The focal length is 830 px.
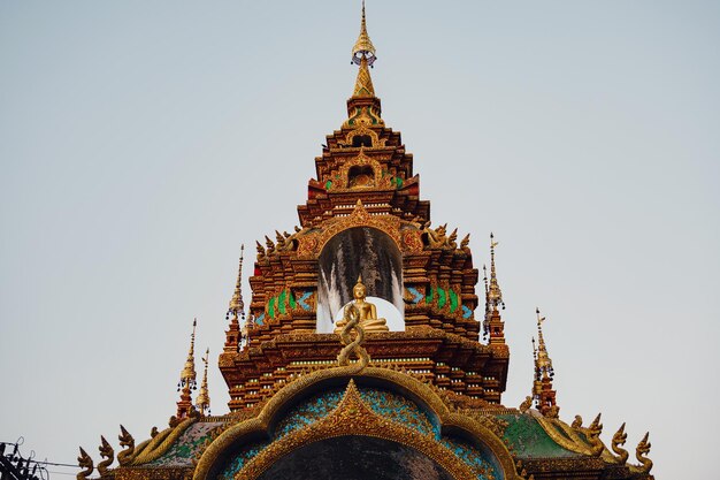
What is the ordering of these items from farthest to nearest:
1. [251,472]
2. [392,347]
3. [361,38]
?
[361,38]
[392,347]
[251,472]

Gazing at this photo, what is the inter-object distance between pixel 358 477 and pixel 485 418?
1960 millimetres

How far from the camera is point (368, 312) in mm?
13914

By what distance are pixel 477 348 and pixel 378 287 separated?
3971 mm

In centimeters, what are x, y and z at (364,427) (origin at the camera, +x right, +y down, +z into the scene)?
(5, 217, 958)

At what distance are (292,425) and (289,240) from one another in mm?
6007

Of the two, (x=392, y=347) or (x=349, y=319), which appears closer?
(x=349, y=319)

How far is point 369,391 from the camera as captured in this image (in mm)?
10008

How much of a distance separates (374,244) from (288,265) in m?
1.83

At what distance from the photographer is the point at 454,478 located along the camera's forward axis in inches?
371

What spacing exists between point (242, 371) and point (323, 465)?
3699mm

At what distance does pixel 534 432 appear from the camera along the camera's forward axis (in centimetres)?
1042

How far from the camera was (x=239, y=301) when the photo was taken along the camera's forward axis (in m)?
18.0

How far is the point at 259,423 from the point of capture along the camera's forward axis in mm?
9586

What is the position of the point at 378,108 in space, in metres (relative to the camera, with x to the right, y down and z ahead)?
(0.44, -3.03, 19.16)

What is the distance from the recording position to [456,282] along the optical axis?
14648 mm

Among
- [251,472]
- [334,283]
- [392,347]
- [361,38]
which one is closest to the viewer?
[251,472]

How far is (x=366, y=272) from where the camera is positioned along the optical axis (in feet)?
54.3

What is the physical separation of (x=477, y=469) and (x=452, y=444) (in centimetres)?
40

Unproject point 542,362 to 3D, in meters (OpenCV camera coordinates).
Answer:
(4.24, 2.83, 19.27)

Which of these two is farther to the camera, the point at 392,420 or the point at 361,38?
the point at 361,38

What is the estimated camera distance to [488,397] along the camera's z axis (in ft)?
44.2
